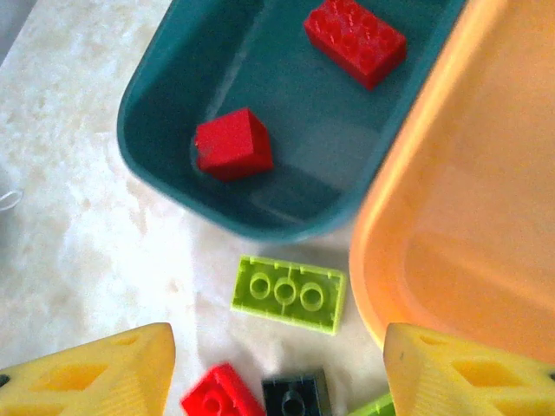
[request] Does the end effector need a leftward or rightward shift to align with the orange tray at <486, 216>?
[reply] right
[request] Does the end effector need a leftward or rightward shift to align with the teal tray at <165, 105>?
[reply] left
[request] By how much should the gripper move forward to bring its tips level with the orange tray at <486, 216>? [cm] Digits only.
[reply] 9.2
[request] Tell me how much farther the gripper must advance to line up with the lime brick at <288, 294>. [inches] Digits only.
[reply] 3.5
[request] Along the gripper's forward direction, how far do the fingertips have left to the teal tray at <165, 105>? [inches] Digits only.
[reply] 6.8
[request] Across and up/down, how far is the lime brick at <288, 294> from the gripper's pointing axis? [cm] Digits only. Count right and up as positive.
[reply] [0.6, -5.6]
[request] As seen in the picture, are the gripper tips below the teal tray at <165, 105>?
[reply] yes
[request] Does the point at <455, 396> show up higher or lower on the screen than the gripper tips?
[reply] lower
